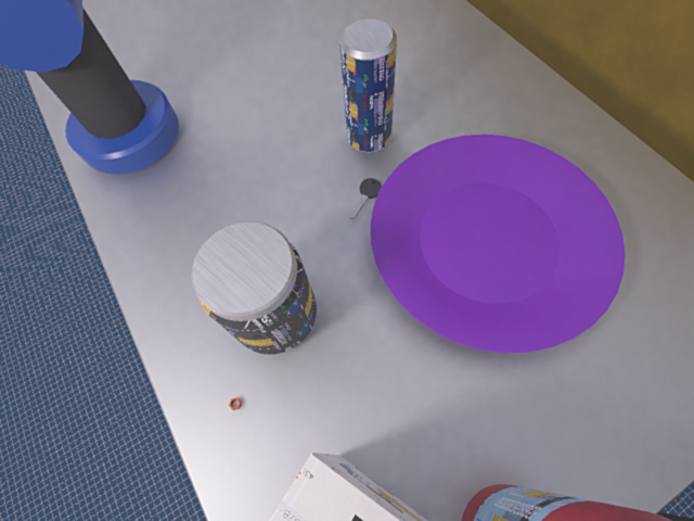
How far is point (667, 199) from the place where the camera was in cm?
44.4

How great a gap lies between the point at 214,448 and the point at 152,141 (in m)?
0.339

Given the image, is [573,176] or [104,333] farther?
[104,333]

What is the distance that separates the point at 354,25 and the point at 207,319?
0.313 meters

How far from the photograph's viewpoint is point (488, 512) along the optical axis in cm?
27.7

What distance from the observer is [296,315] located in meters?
0.341

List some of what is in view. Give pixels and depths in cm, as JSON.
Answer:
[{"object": "key", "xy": [368, 192], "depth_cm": 46.5}, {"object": "can", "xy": [369, 83], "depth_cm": 39.8}, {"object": "plate", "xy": [497, 243], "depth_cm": 42.9}, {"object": "jar", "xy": [255, 287], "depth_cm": 30.4}]

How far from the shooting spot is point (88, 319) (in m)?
1.427

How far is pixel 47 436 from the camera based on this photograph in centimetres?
127.2

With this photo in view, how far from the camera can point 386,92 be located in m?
0.417

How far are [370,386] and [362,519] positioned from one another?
193 millimetres

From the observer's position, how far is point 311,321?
391mm

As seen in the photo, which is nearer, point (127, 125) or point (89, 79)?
point (89, 79)

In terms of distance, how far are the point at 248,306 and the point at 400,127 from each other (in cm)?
31.5

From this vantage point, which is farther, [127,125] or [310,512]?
[127,125]

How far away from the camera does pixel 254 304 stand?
11.74 inches

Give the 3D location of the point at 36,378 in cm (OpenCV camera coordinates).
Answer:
(-100.1, 37.9, 135.1)

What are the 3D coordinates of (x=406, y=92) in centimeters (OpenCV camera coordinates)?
(7.5, -21.2, 53.0)
